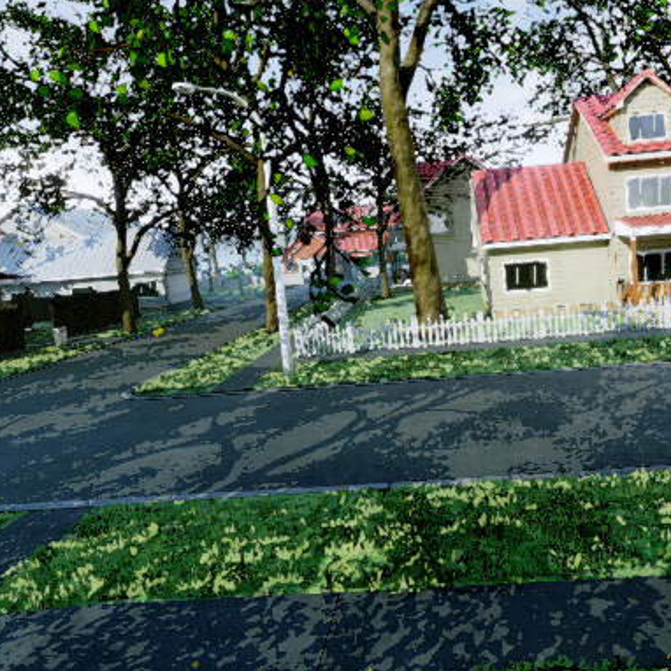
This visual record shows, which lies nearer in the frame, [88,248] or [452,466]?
[452,466]

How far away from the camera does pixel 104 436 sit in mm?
14109

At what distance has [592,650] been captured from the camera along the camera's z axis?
500 cm

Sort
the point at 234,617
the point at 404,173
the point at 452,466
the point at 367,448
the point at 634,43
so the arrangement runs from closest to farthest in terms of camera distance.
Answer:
the point at 234,617 < the point at 452,466 < the point at 367,448 < the point at 404,173 < the point at 634,43

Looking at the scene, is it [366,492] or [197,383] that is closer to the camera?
[366,492]

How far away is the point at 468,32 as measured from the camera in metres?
22.2

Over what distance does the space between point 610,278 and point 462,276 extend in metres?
18.5

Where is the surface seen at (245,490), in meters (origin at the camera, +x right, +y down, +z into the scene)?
(-1.42, 2.53, 9.93)

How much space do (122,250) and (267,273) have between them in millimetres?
10704

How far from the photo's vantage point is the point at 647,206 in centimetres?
2065

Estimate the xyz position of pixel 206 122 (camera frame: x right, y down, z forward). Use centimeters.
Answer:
(-585, -1003, 2643)

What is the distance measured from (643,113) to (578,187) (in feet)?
13.4

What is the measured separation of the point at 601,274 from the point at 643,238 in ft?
7.40

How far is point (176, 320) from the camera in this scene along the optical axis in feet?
126

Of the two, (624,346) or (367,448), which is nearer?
(367,448)

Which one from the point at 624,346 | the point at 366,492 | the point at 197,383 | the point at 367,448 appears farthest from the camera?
the point at 197,383

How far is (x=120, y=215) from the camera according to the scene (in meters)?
33.1

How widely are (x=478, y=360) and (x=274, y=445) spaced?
739 cm

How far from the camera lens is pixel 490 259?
2297 cm

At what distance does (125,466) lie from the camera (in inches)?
468

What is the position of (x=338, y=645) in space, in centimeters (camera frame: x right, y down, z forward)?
(8, 291, 567)

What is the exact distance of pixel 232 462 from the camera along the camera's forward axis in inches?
444

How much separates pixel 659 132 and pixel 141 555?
876 inches
